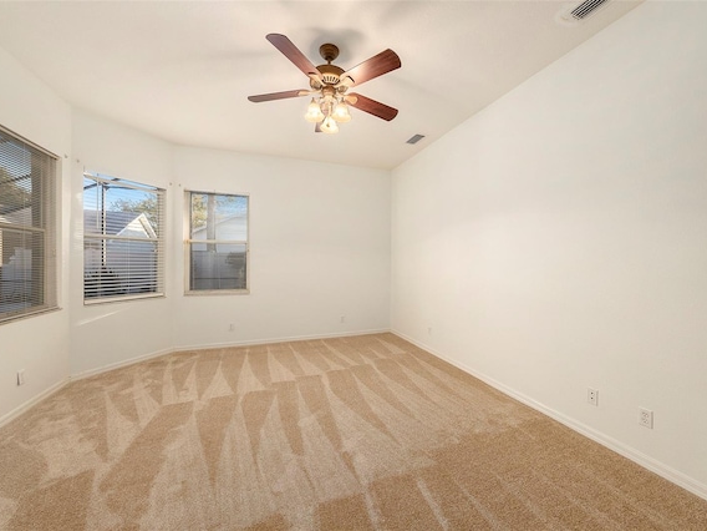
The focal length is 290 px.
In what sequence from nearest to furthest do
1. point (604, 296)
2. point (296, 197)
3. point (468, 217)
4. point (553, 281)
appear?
1. point (604, 296)
2. point (553, 281)
3. point (468, 217)
4. point (296, 197)

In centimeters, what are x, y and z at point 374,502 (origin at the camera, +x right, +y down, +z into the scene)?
(12, 130, 159)

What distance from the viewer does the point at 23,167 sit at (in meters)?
2.68

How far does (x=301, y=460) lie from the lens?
1.94 meters

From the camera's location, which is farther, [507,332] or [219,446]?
[507,332]

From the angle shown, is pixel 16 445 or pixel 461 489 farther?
pixel 16 445

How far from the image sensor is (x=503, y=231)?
2952 mm

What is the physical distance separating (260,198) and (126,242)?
185cm

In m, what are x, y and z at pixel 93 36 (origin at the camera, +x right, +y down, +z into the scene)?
(-1.93, -1.71, 2.21)

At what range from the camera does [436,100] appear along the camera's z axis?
3001 millimetres

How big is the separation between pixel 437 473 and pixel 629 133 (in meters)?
2.59

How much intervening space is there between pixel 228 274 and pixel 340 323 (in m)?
2.01

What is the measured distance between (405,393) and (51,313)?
3.66 m

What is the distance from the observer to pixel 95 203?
349 centimetres

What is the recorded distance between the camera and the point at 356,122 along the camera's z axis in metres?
3.50

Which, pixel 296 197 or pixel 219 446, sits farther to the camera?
pixel 296 197

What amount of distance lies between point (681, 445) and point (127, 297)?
5.33 metres

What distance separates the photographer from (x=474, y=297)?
10.9 ft

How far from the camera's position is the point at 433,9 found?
1.91 meters

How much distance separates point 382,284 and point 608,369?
3.57 m

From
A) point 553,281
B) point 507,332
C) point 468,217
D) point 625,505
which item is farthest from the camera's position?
point 468,217

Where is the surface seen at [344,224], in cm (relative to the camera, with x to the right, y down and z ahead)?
(-15, -72, 511)

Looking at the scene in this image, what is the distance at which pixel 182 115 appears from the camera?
3371 mm
